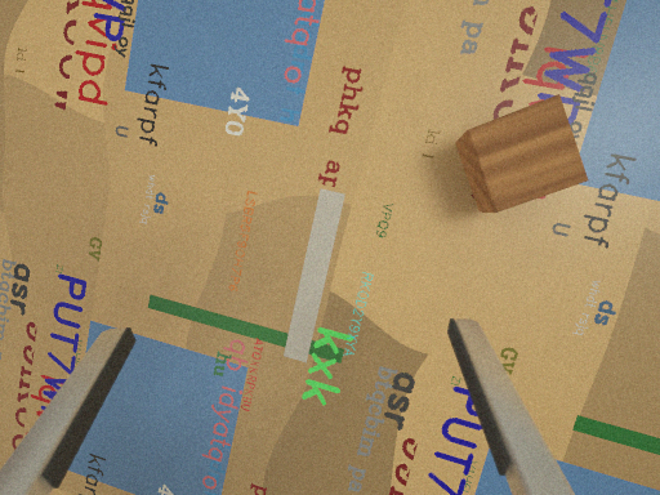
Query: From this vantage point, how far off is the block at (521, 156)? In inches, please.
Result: About 5.2 inches
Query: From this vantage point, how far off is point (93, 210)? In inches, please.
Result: About 7.5 inches
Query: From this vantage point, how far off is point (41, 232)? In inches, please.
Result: About 7.7 inches
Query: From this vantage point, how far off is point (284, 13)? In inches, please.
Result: About 6.5 inches
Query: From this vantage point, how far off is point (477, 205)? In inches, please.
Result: About 6.3 inches
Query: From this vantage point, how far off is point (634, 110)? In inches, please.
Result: About 5.9 inches
